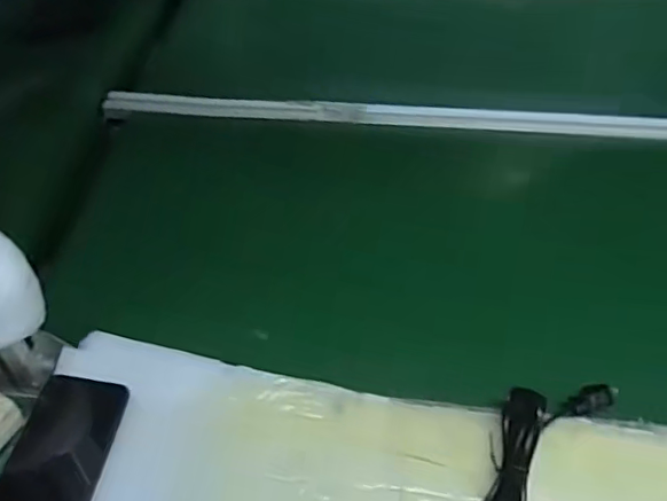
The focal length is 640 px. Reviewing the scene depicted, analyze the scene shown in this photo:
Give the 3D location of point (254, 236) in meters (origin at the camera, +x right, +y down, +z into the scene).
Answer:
(-0.101, -0.018, 0.817)

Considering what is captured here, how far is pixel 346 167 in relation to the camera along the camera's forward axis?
2.809 feet

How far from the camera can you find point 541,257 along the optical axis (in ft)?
2.712

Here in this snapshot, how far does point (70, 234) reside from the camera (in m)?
0.702

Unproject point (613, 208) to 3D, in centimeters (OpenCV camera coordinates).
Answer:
(32.8, -5.0, 78.9)

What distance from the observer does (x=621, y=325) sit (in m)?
0.772

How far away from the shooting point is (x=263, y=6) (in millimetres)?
1229

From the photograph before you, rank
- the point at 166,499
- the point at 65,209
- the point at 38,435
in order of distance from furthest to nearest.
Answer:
the point at 65,209, the point at 38,435, the point at 166,499

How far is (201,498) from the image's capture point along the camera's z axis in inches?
19.66

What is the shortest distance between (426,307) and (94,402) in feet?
1.408

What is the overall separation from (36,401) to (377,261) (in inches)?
18.22

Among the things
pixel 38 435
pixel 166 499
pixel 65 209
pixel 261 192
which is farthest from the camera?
pixel 261 192

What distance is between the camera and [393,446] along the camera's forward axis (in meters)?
0.536

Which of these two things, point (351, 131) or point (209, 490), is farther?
point (351, 131)

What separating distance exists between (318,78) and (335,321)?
26.83 inches

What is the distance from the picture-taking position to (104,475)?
49.8cm

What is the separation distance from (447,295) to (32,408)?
51.9cm

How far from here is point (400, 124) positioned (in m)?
0.868

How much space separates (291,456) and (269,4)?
0.960 meters

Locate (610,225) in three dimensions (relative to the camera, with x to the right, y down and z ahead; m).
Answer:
(0.324, -0.030, 0.790)

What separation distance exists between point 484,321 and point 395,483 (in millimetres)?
364

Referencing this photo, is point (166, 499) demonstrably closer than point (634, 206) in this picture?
Yes

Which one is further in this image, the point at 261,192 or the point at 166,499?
the point at 261,192
